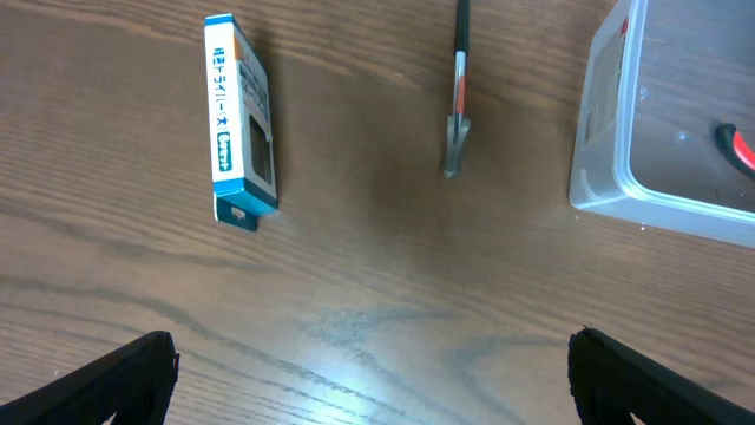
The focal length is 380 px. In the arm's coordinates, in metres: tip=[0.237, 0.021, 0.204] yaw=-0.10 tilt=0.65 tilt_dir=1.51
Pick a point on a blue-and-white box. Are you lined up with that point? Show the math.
Blue-and-white box: at (237, 76)
Where the gripper would land if it went straight down: (386, 306)
Gap right in the image ≈ -0.103 m
Gap up in the image ≈ 0.156 m
Image right, in the arm's axes = (cos(yaw), sin(yaw)) = (cos(-0.10), sin(-0.10)) = (0.995, -0.100)
Image up, in the arm's axes = (-sin(yaw), cos(yaw)) = (0.100, 0.995)
Move = gap right × image right + gap up × image up = -0.103 × (0.995, -0.100) + 0.156 × (0.100, 0.995) = (-0.087, 0.166) m
Goal = tip + move = (0.237, 0.021) + (-0.087, 0.166) = (0.150, 0.187) m
Length of the move = √((-0.087)² + 0.166²) = 0.187 m
Lined up (within 0.02 m)? 0.187 ≥ 0.02, so no
